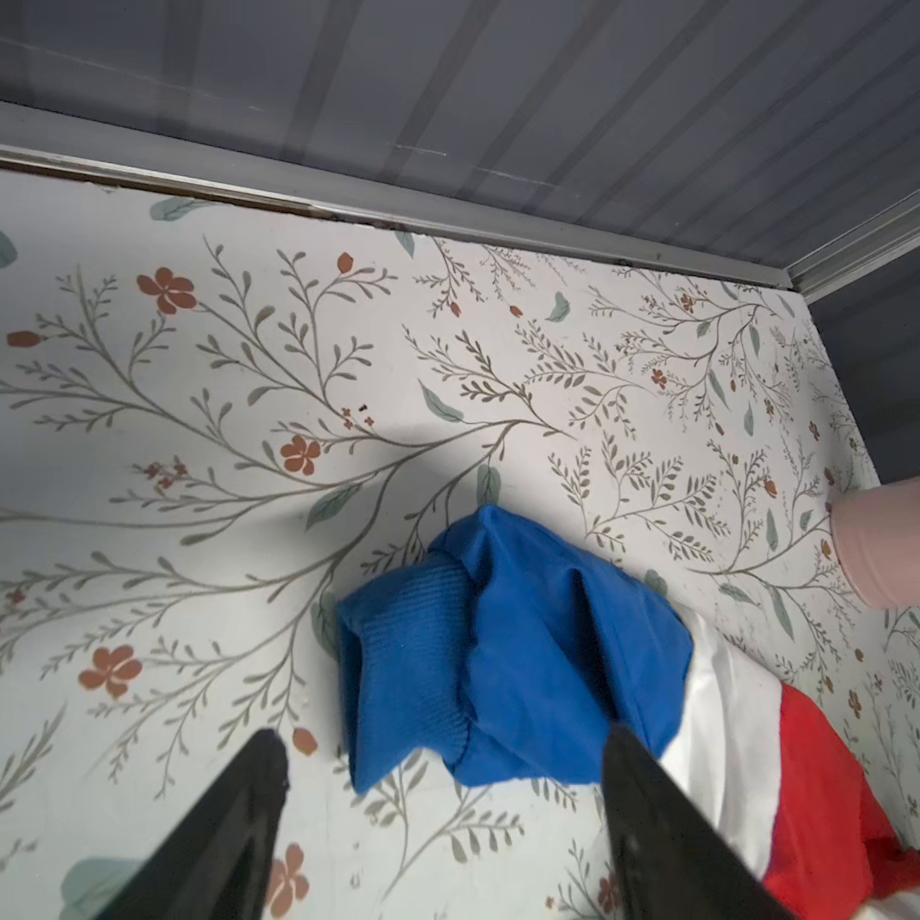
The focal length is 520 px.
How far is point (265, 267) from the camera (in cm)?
22.1
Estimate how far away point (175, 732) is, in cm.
15.8
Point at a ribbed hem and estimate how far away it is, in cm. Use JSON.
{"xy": [405, 621], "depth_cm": 16.8}
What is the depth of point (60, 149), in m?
0.201
